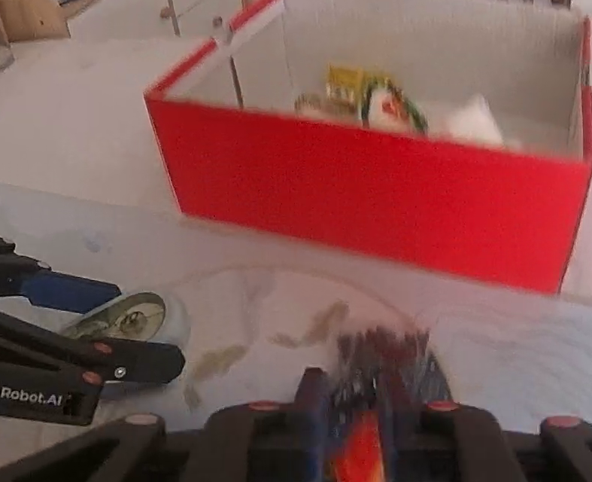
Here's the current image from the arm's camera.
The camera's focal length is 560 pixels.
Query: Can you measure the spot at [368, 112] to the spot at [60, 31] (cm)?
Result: roughly 66.5 cm
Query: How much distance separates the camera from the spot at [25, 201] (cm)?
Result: Estimated at 48.0 cm.
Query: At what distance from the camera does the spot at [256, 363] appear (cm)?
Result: Close to 32.6 cm.
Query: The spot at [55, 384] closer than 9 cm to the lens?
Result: No.
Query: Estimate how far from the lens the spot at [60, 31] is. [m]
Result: 0.794 m from the camera.
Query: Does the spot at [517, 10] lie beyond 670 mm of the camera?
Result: No.
